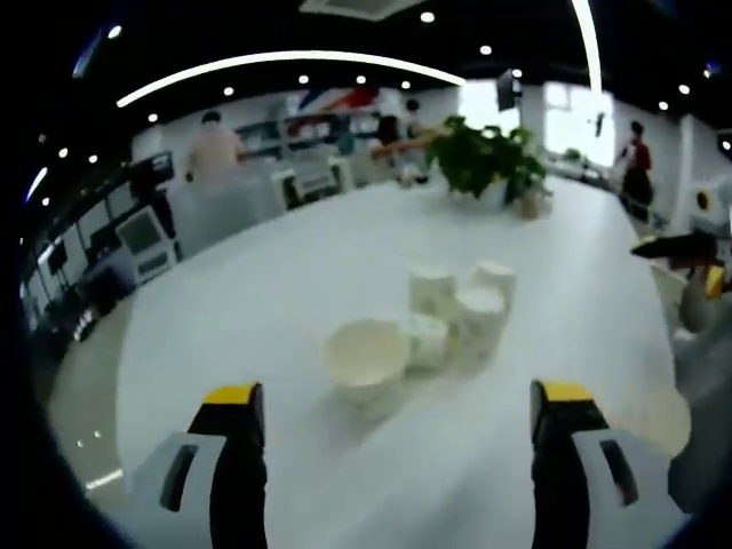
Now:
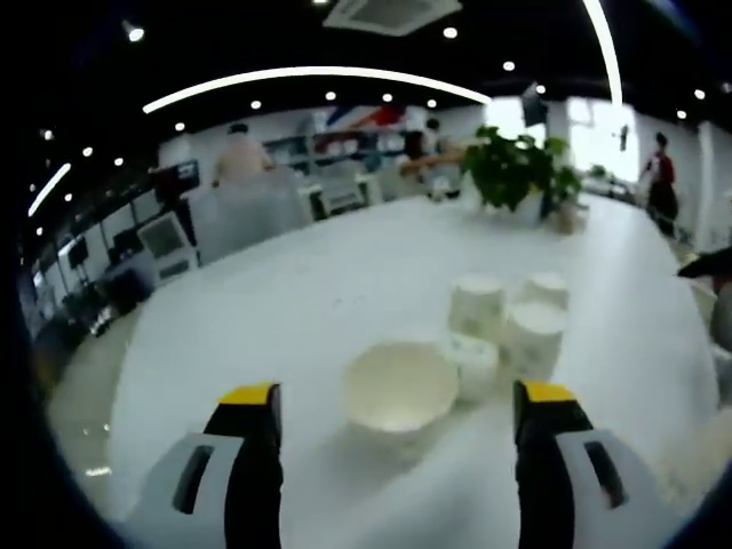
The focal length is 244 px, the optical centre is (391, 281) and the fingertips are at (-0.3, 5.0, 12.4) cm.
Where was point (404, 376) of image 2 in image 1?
[371, 347]
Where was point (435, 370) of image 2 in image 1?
[394, 341]
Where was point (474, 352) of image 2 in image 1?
[427, 328]
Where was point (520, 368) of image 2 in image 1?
[466, 341]
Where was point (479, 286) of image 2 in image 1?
[433, 273]
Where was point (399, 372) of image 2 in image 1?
[367, 344]
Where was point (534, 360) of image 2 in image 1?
[477, 335]
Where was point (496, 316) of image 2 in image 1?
[449, 297]
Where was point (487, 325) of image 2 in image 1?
[442, 305]
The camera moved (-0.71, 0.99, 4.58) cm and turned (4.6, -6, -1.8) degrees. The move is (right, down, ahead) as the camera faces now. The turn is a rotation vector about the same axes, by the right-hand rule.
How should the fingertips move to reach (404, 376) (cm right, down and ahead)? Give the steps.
Match in image 1: (371, 347)
Lens distortion: too large to triangulate
Estimated depth ≈ 14.9 cm
Right of the camera ≈ 0.8 cm
Down from the camera ≈ 6.1 cm
From the fingertips = (right, down, depth) − fingertips = (0.8, 6.1, 14.9) − (-0.3, 5.0, 12.4) = (1.1, 1.1, 2.5) cm
Between the fingers? no
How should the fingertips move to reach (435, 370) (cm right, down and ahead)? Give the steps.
Match in image 1: (394, 341)
Lens distortion: too large to triangulate
Estimated depth ≈ 15.1 cm
Right of the camera ≈ 2.8 cm
Down from the camera ≈ 5.8 cm
From the fingertips = (right, down, depth) − fingertips = (2.8, 5.8, 15.1) − (-0.3, 5.0, 12.4) = (3.1, 0.8, 2.7) cm
Between the fingers? no
